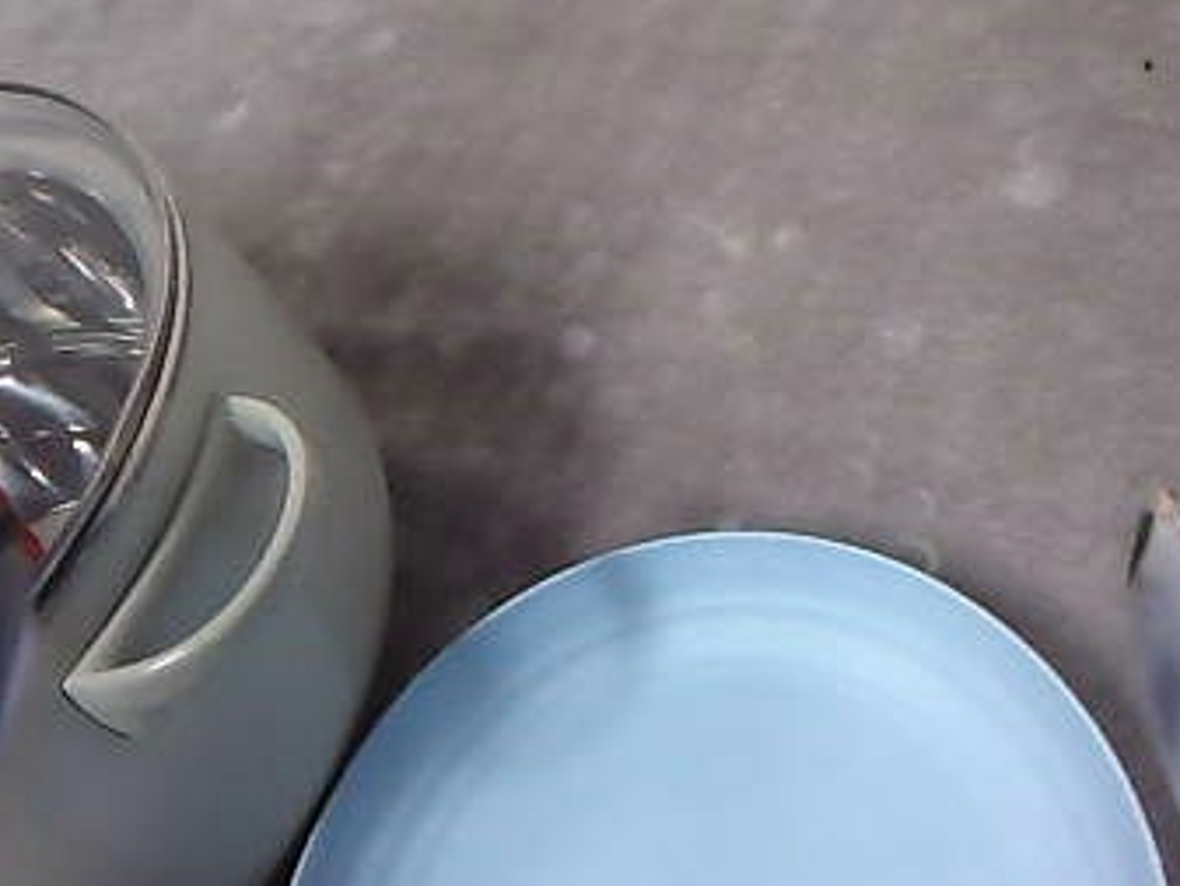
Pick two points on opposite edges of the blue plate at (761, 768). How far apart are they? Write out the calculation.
Physical size ≈ 19.0 cm
Edges: (323, 812), (1139, 812)
Size in pixels = 1139 - 323 = 816 px
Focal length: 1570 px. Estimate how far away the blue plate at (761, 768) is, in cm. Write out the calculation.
Depth = focal length · physical size / size in pixels = 1570 · 19.0 / 816 = 36.6 cm
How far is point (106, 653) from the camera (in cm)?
32.3
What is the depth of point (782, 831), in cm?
37.3
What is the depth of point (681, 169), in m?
0.53
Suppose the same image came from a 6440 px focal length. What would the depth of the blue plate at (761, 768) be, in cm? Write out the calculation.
Depth = focal length · physical size / size in pixels = 6440 · 19.0 / 816 = 150.0 cm
